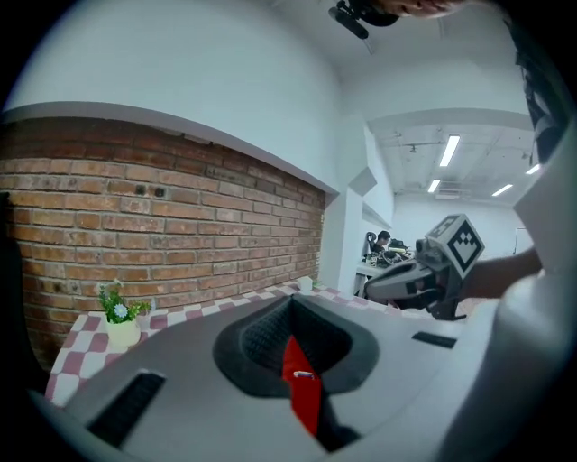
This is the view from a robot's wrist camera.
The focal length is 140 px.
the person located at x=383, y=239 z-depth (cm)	191.8
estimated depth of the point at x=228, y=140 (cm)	42.6
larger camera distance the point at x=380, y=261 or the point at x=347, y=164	point at x=380, y=261
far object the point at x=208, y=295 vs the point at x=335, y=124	point at x=335, y=124
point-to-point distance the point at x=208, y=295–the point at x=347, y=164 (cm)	122.3
